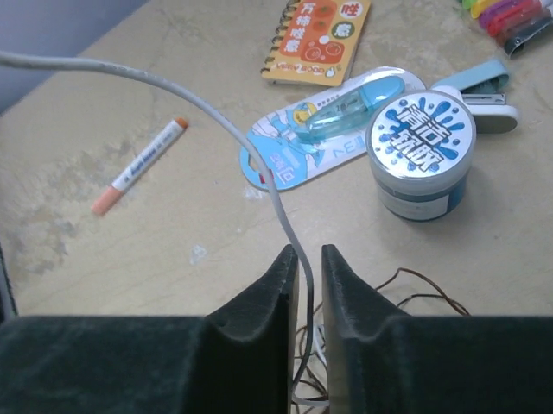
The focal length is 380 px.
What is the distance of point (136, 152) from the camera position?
0.396 m

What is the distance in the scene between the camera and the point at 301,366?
24.5 cm

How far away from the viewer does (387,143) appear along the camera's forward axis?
0.222 m

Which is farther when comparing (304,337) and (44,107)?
(44,107)

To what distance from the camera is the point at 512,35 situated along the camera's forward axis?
0.906 feet

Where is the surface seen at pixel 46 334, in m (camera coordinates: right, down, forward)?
(-0.020, 0.011, 0.035)

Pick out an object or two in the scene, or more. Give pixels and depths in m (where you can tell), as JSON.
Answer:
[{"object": "tin", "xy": [421, 155], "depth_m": 0.211}, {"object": "white cable", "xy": [200, 103]}]

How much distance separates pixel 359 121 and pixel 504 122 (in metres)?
0.107

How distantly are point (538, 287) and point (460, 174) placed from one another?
0.311 feet

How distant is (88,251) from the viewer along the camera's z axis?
37.1cm

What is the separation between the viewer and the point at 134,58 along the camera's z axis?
45.4 centimetres

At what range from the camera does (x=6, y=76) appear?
53.2cm

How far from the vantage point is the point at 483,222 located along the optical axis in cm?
25.0

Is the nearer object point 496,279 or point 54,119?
point 496,279

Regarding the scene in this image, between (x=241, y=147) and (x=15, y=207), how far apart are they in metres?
0.268

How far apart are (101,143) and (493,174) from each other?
0.382 metres

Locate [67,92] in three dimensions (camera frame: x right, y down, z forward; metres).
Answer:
(-0.248, -0.137, 0.475)

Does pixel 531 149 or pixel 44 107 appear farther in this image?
pixel 44 107
